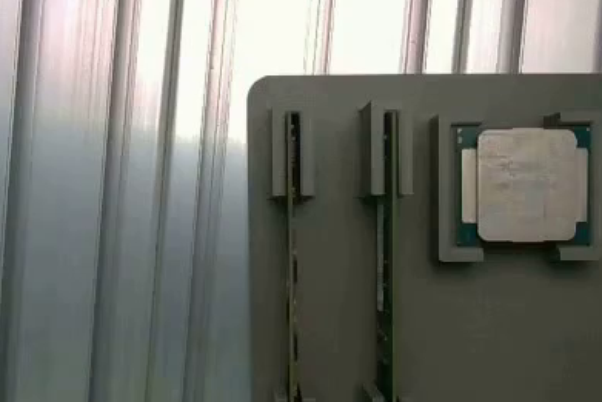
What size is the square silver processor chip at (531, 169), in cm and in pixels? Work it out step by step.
Actual size: about 4.3 cm
Endpoints: (531, 128), (531, 241)
Size in pixels = 241 - 128 = 113 px
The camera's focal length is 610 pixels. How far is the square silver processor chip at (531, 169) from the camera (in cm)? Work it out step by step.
Depth = focal length * actual size / size in pixels = 610 * 4.3 / 113 = 23.2 cm
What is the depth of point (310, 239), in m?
0.243
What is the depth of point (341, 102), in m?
0.244
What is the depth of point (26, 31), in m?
0.251
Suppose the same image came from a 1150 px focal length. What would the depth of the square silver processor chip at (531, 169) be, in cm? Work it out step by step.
Depth = focal length * actual size / size in pixels = 1150 * 4.3 / 113 = 43.8 cm
